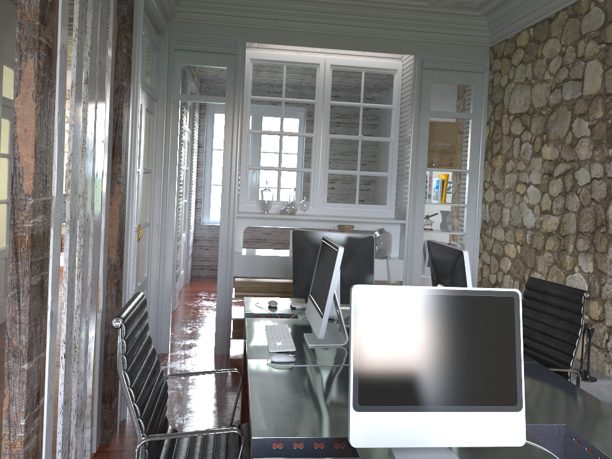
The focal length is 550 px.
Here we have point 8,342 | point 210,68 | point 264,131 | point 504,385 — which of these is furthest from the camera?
point 264,131

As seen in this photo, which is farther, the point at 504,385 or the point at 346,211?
the point at 346,211

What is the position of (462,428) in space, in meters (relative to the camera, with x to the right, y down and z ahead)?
(0.42, 0.53, 1.50)

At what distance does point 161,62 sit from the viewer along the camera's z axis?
4336mm

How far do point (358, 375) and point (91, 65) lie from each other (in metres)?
1.84

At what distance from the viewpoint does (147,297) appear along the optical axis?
4.44 metres

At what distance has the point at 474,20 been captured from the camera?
4.65 metres

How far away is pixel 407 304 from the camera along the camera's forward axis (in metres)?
1.51

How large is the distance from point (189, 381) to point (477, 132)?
3.19m

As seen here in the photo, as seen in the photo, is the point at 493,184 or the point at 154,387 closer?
the point at 154,387

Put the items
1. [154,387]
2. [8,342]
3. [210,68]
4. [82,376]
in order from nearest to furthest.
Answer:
[8,342] < [154,387] < [82,376] < [210,68]

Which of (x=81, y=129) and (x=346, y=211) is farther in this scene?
(x=346, y=211)

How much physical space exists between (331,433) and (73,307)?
1.31 m

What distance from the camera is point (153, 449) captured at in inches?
75.8

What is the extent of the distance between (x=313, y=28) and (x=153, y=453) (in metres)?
3.64

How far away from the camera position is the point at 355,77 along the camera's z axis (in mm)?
5043

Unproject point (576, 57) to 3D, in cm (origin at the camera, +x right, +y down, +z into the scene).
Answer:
(178, -113, 357)

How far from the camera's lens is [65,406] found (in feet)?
7.70

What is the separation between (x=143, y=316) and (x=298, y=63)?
344 centimetres

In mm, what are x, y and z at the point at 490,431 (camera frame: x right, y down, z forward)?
(493, 539, 1504)

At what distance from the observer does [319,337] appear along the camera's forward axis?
2423 mm

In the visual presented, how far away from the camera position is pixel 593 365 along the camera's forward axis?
11.1 feet

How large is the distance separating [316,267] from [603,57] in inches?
87.0
